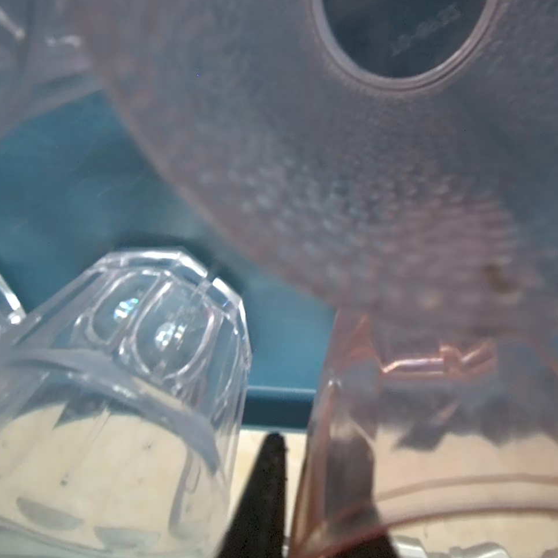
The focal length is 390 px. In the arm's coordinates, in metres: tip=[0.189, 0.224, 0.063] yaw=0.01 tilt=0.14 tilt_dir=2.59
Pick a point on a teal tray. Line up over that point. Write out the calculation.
Teal tray: pixel (281, 371)
Where the gripper would land: (317, 332)
Error right in the picture ≈ -0.014 m
Error up in the picture ≈ -0.019 m
Picture right, in the arm's axes = (cos(yaw), sin(yaw)) = (cos(0.01), sin(0.01)) = (1.000, 0.010)
Picture up, in the arm's axes = (-sin(yaw), cos(yaw)) = (-0.010, 1.000)
Move = error right · picture right + error up · picture up = -0.014 · (1.000, 0.010) + (-0.019) · (-0.010, 1.000) = (-0.014, -0.019) m
New position = tip + move = (0.189, 0.224) + (-0.014, -0.019) = (0.175, 0.205) m
Distance to move = √((-0.014)² + (-0.019)²) = 0.024 m
Lined up before the move (within 0.02 m)? 0.024 ≥ 0.02, so no
